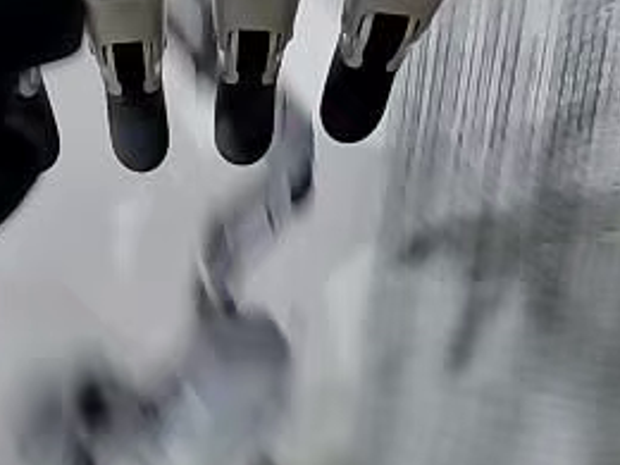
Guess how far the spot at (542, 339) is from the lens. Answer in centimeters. The camera is 53.6 cm from the spot at (542, 339).
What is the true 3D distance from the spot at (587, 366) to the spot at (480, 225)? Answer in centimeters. Approximately 12.2 cm.
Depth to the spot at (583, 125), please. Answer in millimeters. I'd estimate 531 mm.
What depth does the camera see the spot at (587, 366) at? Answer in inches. Roughly 20.7 in.
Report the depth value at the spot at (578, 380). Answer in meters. It's roughly 0.528 m from the lens.
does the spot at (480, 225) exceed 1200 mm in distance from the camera no
